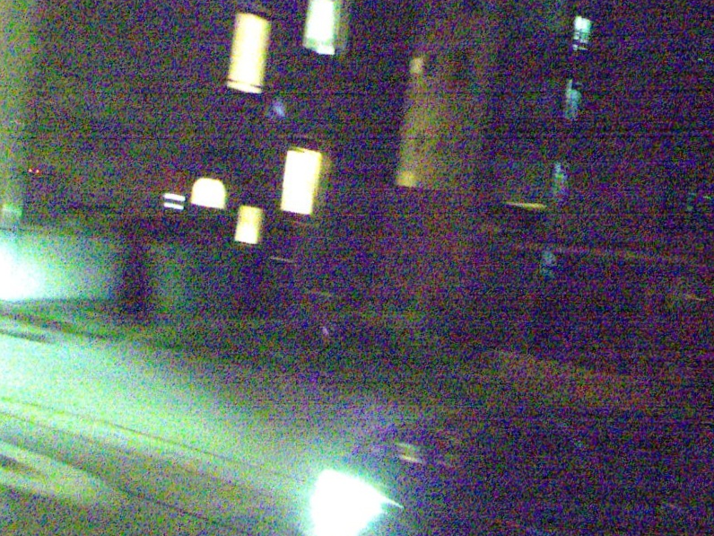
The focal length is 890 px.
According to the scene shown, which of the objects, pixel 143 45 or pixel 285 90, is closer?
pixel 143 45

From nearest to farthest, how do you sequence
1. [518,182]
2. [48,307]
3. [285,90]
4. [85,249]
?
[48,307] < [85,249] < [285,90] < [518,182]

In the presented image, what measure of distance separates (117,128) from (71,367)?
18.9 ft

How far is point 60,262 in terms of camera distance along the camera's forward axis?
12.1 meters

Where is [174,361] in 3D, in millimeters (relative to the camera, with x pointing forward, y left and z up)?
(8678, 1819, -890)

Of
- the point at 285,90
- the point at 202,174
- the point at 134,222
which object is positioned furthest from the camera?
the point at 285,90

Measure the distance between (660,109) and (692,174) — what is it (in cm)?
2228

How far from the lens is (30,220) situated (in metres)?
11.6

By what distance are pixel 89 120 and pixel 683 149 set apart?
50.8 meters

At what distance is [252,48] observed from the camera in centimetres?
1667

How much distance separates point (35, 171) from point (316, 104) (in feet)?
22.1

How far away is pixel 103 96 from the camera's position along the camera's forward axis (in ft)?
40.9

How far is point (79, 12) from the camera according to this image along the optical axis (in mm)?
11906

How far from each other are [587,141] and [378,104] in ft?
54.2

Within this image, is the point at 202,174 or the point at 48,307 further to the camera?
the point at 202,174

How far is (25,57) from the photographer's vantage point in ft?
36.8

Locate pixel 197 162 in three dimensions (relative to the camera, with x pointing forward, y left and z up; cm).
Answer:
(1436, 263, 167)

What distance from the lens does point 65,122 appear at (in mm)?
11936

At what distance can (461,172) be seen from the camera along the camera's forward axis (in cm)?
3667

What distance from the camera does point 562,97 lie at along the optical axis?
1381 inches

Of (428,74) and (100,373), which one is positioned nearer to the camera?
(100,373)

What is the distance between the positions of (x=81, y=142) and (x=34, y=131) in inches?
31.2

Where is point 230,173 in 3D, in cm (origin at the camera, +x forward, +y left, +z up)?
(1522, 222, 158)
